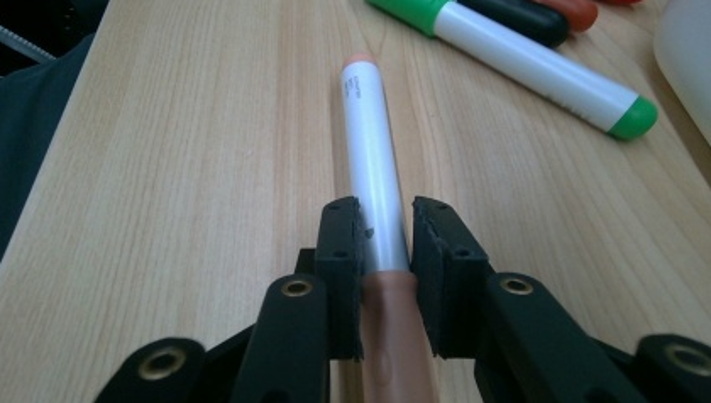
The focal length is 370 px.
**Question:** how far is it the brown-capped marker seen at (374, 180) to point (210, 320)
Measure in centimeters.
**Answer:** About 6.1 centimeters

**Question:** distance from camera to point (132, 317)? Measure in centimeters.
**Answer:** About 10.3 centimeters

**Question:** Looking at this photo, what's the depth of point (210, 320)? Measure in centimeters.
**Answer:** About 10.4 centimeters

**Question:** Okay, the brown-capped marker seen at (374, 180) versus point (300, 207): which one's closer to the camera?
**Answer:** The brown-capped marker seen at (374, 180)

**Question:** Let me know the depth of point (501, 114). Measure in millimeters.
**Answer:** About 141 millimeters

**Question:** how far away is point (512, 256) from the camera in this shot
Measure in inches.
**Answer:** About 4.5 inches

